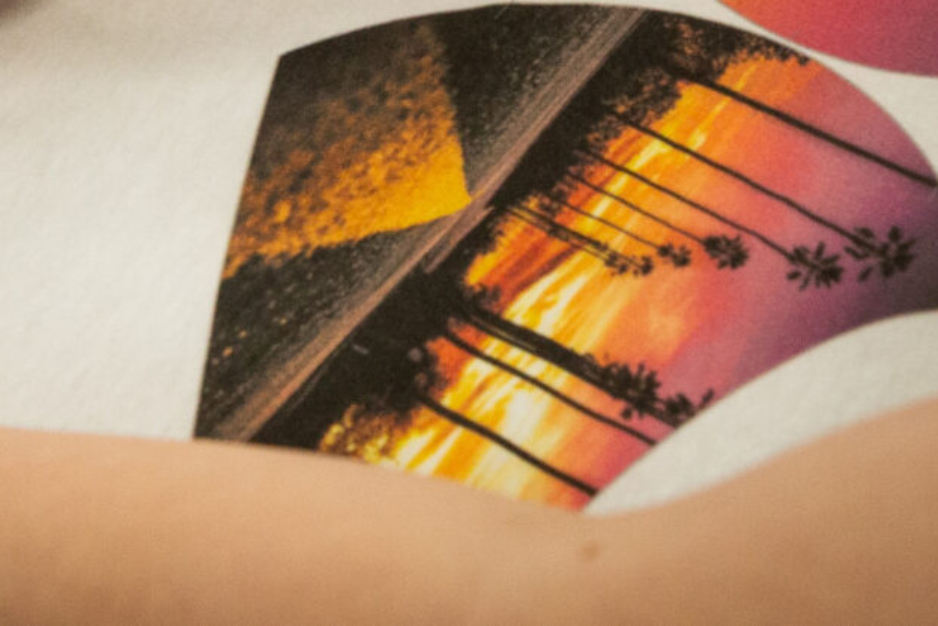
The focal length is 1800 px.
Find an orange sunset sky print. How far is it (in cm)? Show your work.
Position in the image: (562, 241)
Endpoints: (217, 315), (931, 173)
Size in pixels = √((931 − 217)² + (315 − 173)²) = 728 px
Real size ≈ 19.0 cm
Depth = focal length × real size / size in pixels = 1800 × 19.0 / 728 = 47.0 cm
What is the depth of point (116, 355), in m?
0.468
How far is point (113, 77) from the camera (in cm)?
51.9
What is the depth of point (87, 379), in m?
0.465
